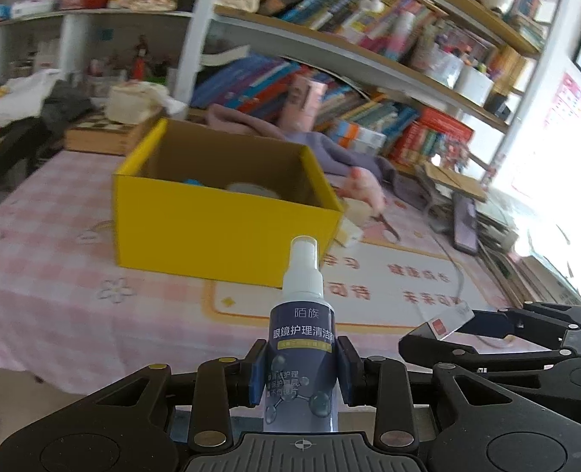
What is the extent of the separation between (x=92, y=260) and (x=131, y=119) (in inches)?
14.35

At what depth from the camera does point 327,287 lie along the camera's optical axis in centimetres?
41.1

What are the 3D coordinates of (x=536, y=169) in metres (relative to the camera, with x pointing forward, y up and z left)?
(1.196, 0.365, -1.187)

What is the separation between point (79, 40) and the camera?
0.667 metres

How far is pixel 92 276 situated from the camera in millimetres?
306

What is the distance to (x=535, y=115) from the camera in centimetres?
104.2

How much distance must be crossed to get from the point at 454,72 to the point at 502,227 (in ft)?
1.442

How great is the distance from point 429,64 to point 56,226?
2.871 ft

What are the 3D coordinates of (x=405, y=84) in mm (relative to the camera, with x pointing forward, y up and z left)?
(927, 513, -373)

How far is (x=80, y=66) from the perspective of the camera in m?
0.732

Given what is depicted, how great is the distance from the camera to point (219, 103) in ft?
2.608

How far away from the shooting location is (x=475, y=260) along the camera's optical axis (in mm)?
645

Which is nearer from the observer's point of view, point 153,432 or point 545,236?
point 153,432

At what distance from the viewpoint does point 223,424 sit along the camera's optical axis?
62mm

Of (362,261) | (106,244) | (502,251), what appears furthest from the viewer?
(502,251)

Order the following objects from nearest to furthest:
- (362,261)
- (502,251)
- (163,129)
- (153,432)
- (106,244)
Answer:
(153,432)
(106,244)
(163,129)
(362,261)
(502,251)

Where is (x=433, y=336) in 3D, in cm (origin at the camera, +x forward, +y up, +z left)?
(17.5, -6.0, -8.8)

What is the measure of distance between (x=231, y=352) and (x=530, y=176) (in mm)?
1583

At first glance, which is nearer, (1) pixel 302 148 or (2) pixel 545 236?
(1) pixel 302 148

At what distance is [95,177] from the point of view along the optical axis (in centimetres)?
46.8

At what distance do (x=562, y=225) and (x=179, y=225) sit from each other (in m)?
1.867

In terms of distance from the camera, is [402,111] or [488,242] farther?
[402,111]

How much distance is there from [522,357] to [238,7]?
80.7 centimetres
